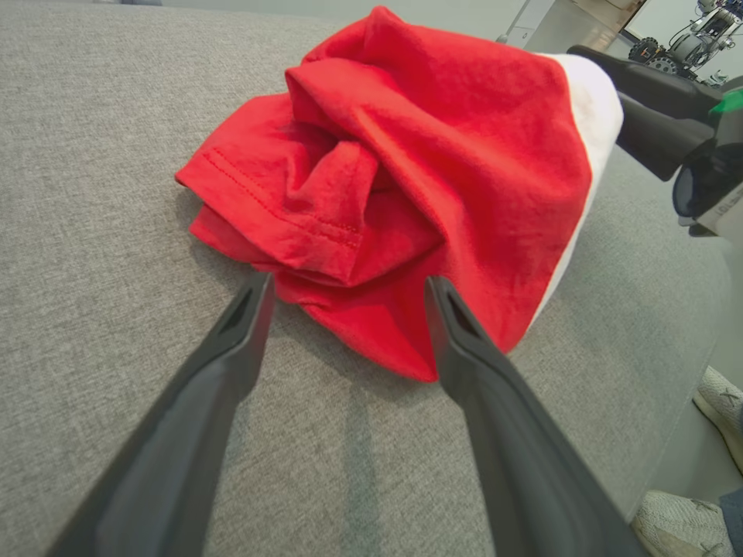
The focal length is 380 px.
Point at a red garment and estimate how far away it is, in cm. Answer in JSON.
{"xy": [383, 179], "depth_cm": 12.8}
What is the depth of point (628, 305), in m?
0.253
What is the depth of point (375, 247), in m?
0.129
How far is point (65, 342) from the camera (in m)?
0.120
